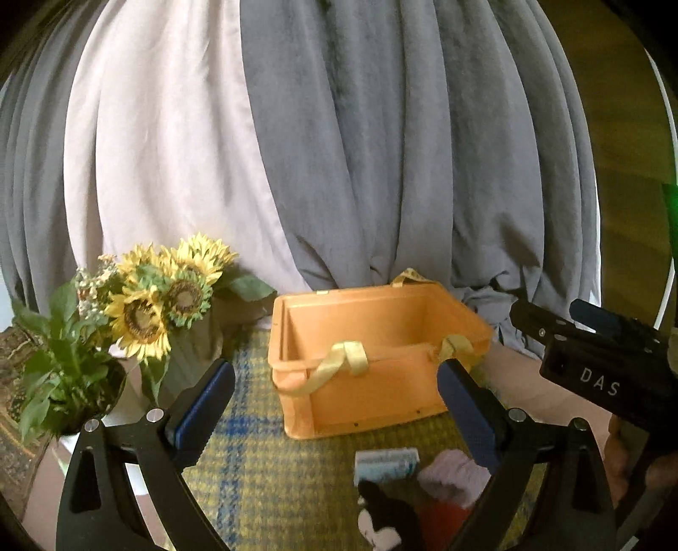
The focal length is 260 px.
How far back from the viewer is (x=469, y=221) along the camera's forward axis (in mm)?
469

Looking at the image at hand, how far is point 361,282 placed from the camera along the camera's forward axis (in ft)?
1.622

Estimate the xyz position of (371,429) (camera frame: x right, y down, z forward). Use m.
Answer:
(0.051, 0.200, 0.328)

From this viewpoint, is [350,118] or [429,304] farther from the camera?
[429,304]

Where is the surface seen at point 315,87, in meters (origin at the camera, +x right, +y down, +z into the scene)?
(-0.031, -0.310, 0.315)

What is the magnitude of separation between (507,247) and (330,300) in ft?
1.264

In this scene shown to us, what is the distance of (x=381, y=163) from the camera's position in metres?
0.405

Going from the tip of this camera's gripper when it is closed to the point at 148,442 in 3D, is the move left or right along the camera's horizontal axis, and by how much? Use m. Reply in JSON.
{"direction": "left", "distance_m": 0.053}

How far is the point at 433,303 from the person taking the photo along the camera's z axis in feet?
1.447

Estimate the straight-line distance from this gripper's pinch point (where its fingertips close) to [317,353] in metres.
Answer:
0.343

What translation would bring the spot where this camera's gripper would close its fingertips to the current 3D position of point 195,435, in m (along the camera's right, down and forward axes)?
(-0.046, 0.014, -0.063)

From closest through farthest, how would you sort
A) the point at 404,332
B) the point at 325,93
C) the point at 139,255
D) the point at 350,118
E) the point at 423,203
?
the point at 139,255
the point at 325,93
the point at 350,118
the point at 423,203
the point at 404,332

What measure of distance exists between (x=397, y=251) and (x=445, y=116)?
267mm

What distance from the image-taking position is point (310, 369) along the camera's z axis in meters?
0.263

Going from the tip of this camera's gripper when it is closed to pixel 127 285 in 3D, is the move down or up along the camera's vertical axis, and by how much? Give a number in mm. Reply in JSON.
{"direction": "up", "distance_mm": 39}

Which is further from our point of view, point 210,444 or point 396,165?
point 396,165

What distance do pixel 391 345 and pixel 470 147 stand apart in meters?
0.418

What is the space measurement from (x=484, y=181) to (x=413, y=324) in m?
0.306

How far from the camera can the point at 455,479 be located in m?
0.195

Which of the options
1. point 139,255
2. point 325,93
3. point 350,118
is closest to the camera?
point 139,255

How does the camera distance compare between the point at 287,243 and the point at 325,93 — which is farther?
the point at 287,243

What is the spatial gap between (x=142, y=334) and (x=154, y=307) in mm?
49

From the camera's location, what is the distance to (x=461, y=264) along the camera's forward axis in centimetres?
54.3

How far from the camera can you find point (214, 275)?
1.053 feet

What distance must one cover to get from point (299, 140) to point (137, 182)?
29.8 centimetres

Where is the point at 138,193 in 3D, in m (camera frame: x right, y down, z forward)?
(-0.348, -0.168, 0.341)

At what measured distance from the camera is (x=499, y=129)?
12.96 inches
